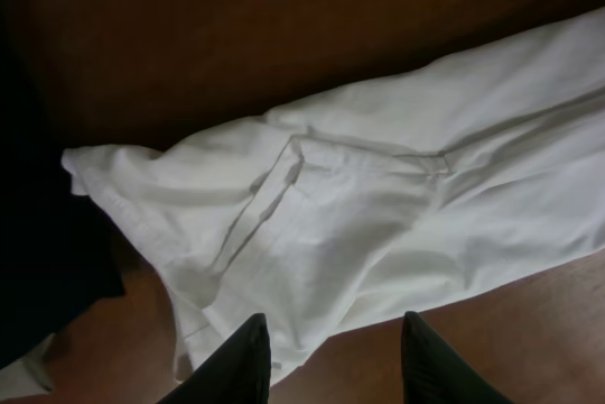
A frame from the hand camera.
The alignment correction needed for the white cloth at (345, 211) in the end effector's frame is 6 mm right and 48 mm down.
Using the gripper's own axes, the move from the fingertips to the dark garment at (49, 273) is 169 mm left, 58 mm down and 100 mm forward.
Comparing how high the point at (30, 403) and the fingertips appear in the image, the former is lower.
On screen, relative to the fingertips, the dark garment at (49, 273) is higher.
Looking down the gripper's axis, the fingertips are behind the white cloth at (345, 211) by 161 mm.
